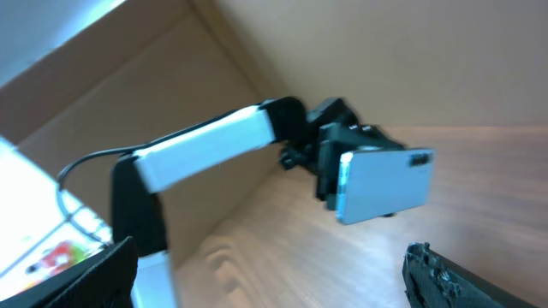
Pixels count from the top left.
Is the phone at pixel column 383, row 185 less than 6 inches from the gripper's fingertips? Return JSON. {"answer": false}
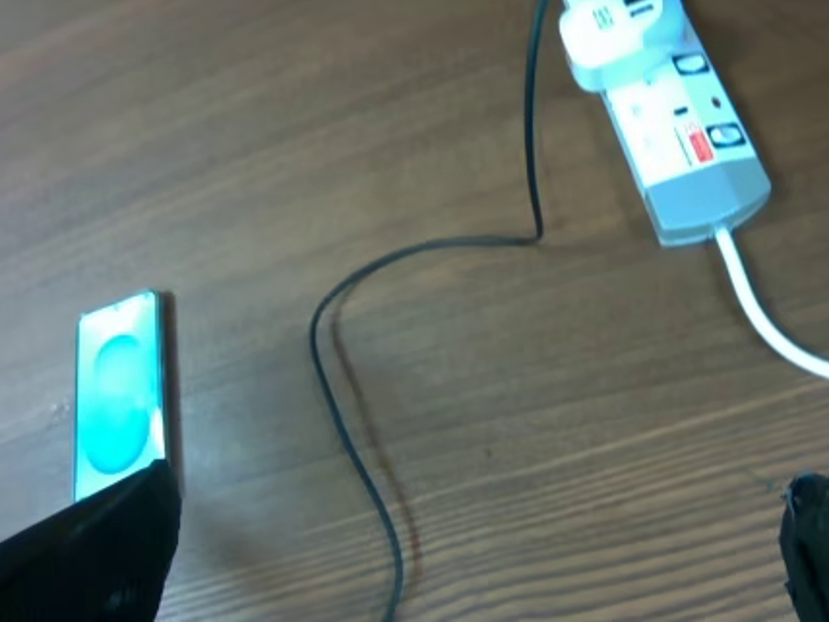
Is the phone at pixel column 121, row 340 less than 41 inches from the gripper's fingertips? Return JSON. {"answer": true}
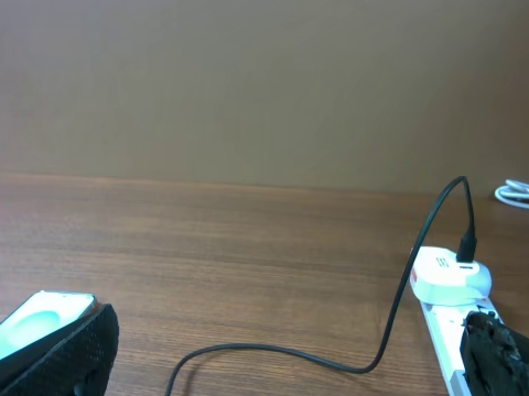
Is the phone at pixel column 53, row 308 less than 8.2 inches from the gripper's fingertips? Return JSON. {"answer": false}
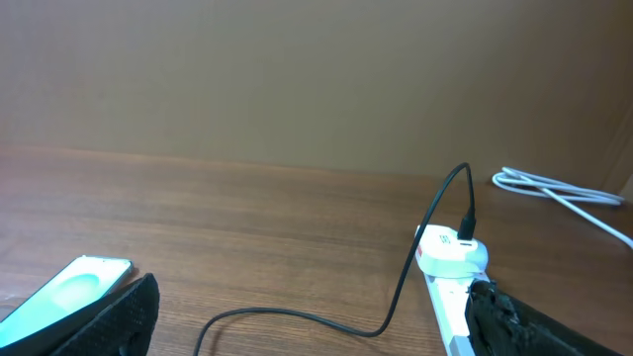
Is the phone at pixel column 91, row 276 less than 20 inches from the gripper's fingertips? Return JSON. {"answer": true}
